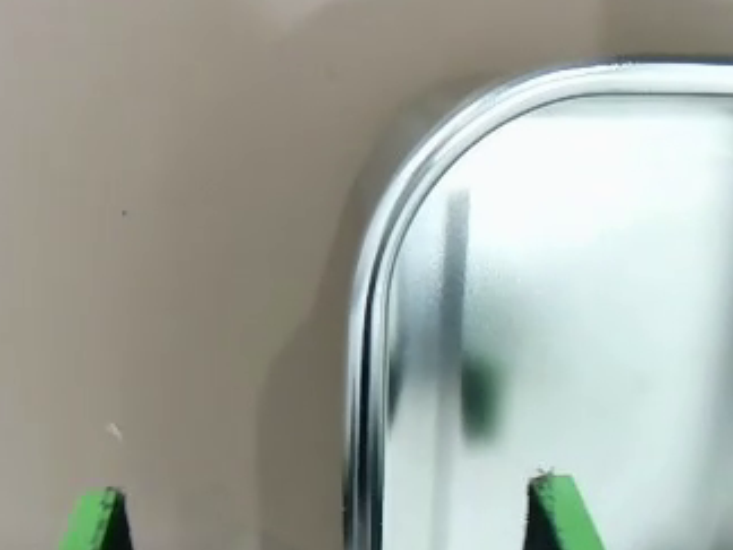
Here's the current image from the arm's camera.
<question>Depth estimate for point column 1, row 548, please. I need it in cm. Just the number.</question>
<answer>15.9</answer>
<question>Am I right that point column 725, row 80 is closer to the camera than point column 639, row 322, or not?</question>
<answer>yes</answer>
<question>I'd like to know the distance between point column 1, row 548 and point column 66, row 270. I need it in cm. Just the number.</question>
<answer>6.8</answer>
